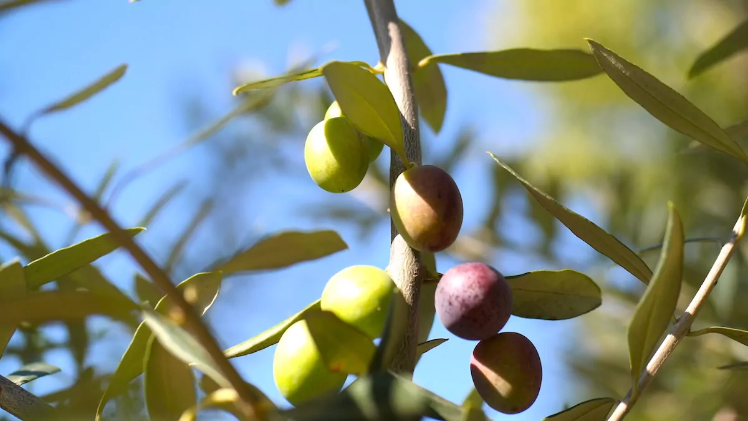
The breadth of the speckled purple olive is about 1.9 cm.
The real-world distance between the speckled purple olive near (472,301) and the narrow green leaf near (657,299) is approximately 4.3 cm.
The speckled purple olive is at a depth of 24.8 cm.
